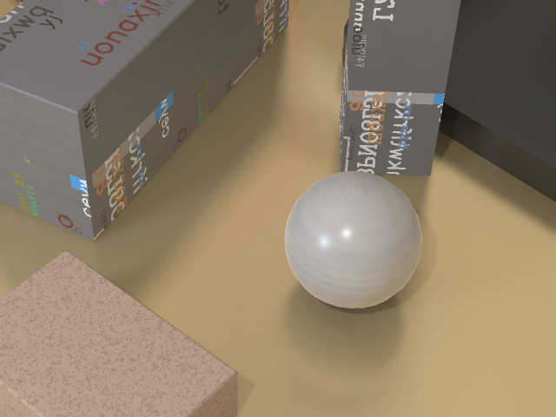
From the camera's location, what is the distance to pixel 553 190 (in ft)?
1.682

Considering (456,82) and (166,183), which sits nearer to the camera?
(166,183)

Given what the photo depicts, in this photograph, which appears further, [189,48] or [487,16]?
[487,16]

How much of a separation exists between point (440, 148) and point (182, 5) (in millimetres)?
145

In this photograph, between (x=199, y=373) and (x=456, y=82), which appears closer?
(x=199, y=373)

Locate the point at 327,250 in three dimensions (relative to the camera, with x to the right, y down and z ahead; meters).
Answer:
(0.020, 0.016, 0.430)

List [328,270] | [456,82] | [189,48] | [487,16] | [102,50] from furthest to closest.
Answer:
[487,16] → [456,82] → [189,48] → [102,50] → [328,270]

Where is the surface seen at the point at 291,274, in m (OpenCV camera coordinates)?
(0.006, 0.029, 0.479)

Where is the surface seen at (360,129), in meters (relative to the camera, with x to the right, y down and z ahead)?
(0.038, -0.036, 0.505)

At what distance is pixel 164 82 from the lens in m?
0.496

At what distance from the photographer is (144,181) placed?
0.514m

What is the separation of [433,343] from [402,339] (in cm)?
1.3

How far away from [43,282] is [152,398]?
72mm

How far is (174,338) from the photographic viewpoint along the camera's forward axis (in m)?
0.415

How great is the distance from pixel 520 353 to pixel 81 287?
7.10 inches

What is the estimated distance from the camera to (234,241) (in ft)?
1.614

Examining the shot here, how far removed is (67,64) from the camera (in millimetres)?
458

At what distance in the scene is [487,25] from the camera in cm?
60.9

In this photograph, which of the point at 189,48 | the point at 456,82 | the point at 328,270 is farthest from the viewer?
the point at 456,82

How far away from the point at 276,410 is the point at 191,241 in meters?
0.097

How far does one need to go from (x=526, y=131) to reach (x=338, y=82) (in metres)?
0.100

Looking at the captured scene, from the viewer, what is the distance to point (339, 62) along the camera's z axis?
587mm

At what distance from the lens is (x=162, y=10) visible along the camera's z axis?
48.7 centimetres
